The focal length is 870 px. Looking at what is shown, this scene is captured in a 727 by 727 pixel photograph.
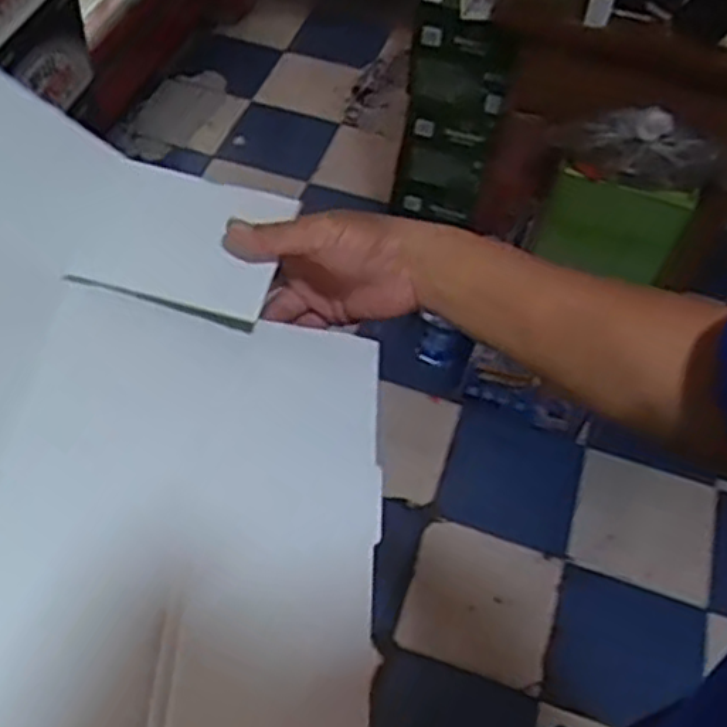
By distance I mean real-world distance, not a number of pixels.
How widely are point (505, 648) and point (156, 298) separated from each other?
1.094 metres

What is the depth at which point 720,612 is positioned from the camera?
1527 millimetres

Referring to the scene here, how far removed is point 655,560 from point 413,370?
1.785 feet

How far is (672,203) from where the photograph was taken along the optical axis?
130.5 cm

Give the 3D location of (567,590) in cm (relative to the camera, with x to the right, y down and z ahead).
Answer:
(34.3, 38.2, 149.6)

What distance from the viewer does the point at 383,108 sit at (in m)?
2.169

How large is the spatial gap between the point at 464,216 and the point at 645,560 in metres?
0.698

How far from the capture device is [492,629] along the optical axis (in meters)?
1.446

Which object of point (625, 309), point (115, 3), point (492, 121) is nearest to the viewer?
point (625, 309)

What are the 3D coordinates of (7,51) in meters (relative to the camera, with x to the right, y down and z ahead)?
(-0.635, -0.557, 1.511)

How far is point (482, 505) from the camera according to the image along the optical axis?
62.92 inches

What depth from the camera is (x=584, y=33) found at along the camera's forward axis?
122.2cm

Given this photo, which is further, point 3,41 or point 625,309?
point 3,41

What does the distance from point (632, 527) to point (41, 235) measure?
4.204 feet

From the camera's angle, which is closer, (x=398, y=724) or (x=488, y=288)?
(x=488, y=288)

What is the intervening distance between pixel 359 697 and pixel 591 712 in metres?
1.112

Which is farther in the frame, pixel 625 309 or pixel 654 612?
pixel 654 612

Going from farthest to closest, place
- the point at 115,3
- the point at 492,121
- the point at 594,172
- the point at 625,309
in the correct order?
the point at 115,3 > the point at 492,121 > the point at 594,172 > the point at 625,309

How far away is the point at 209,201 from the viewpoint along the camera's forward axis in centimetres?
56.2

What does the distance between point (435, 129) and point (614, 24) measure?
1.216 feet

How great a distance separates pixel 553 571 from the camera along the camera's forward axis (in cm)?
152.0

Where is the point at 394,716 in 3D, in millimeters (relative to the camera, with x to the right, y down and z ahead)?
(51, 586, 1468)

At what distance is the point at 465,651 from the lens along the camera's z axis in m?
1.430
